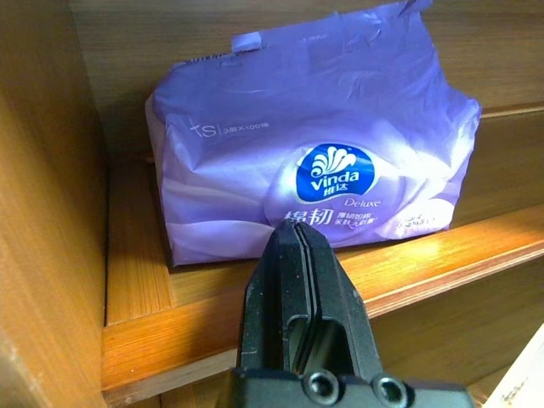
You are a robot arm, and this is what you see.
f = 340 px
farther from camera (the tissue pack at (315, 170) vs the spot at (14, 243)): The tissue pack at (315, 170)
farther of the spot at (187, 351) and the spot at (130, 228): The spot at (130, 228)
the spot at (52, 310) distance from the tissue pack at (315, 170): 82mm
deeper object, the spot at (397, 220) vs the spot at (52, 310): The spot at (397, 220)
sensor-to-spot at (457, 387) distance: 64mm
